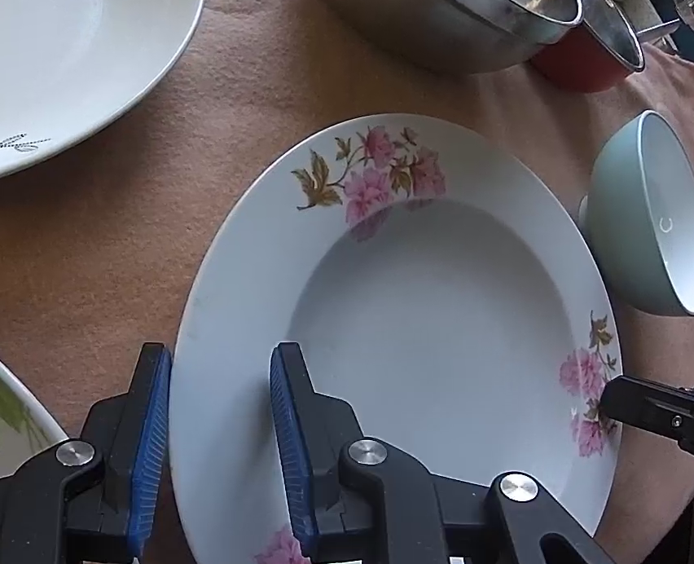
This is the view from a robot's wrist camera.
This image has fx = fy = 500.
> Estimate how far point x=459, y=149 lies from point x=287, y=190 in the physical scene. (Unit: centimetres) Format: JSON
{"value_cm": 8.0}
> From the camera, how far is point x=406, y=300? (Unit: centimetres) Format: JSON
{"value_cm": 17.6}
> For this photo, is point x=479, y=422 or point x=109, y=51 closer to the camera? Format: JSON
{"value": "point x=109, y=51"}
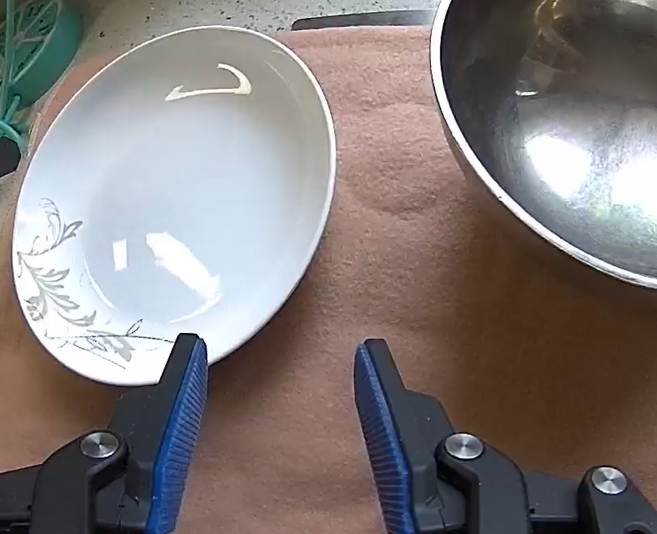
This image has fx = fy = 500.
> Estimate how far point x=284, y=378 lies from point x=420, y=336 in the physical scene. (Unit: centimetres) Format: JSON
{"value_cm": 5.8}
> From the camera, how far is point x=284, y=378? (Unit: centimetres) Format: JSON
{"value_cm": 20.3}
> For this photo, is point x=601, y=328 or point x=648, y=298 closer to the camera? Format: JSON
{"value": "point x=648, y=298"}
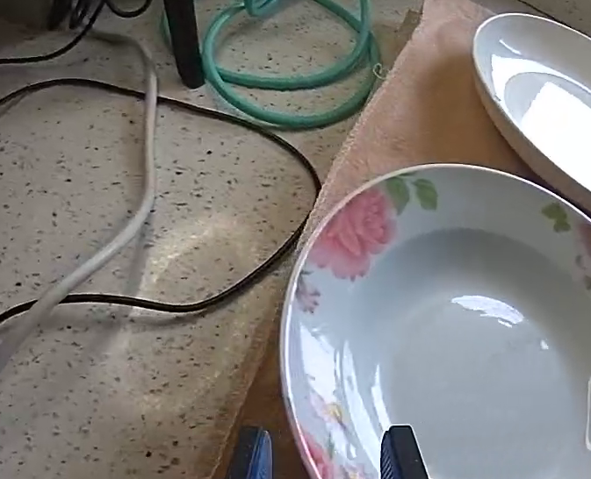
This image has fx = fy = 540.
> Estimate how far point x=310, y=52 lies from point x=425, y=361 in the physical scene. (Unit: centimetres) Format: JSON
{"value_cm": 23.4}
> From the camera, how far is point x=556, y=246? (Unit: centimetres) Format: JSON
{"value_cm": 22.7}
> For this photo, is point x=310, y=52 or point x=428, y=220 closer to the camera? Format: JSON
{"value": "point x=428, y=220"}
